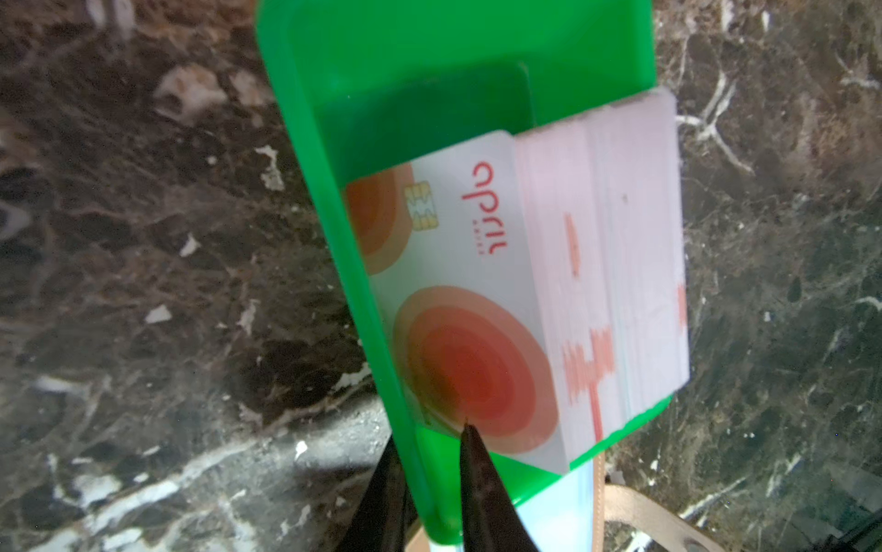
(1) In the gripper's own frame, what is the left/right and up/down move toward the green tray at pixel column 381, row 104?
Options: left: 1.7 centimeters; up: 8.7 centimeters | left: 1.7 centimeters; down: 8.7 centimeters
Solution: left: 1.7 centimeters; up: 8.7 centimeters
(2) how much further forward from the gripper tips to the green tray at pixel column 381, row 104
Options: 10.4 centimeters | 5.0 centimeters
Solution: 5.0 centimeters
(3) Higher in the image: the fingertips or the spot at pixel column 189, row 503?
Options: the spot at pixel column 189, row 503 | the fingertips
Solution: the fingertips
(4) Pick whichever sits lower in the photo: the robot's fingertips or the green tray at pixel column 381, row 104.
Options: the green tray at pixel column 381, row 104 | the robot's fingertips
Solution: the robot's fingertips
